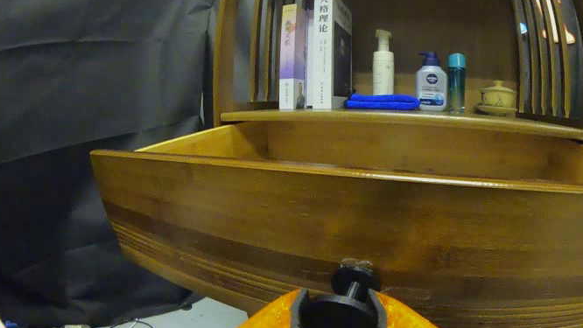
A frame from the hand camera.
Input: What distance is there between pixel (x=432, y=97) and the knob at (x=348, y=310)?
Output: around 462 mm
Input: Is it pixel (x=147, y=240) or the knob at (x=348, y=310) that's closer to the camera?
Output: the knob at (x=348, y=310)
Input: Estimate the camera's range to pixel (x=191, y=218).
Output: around 175 mm
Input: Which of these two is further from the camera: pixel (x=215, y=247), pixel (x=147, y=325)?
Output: pixel (x=147, y=325)
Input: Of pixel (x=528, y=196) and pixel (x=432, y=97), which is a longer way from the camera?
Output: pixel (x=432, y=97)
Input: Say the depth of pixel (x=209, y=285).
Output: around 194 mm
